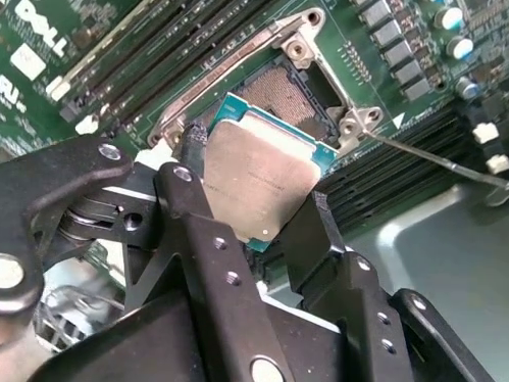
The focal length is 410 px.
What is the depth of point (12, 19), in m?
0.18
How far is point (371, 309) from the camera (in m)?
0.10
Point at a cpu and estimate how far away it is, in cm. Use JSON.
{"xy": [267, 184], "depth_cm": 15.1}
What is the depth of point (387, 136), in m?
0.20
